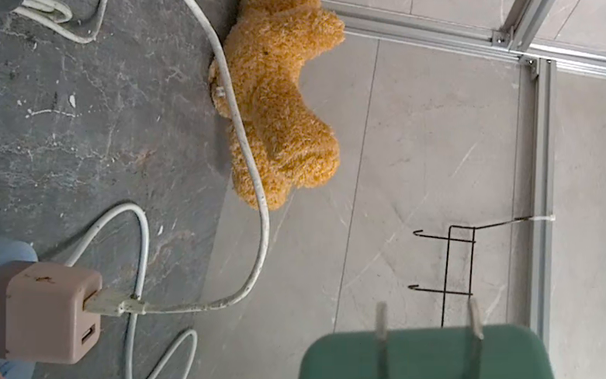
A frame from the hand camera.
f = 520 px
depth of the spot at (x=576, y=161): 0.773 m
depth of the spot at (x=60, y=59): 0.382 m
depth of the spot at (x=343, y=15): 0.864 m
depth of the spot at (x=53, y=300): 0.292 m
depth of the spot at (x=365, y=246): 0.796 m
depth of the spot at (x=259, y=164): 0.664 m
